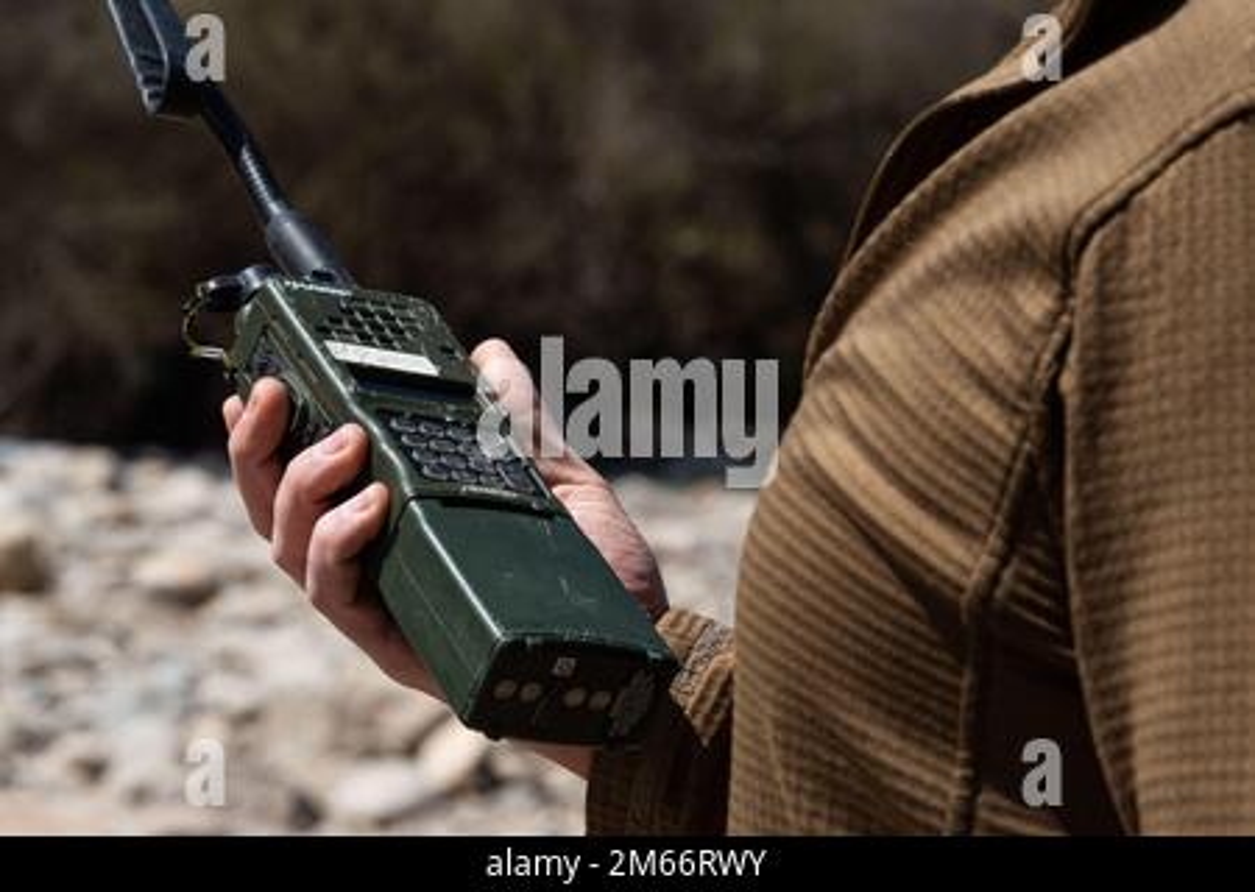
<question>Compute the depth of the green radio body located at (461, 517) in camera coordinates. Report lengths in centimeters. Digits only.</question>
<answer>139</answer>
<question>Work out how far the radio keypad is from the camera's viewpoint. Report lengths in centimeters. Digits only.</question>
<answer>144</answer>
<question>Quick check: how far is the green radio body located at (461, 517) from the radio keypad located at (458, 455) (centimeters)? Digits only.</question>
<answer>5</answer>
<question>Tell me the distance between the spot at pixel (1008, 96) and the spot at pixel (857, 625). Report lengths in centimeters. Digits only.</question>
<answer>17</answer>
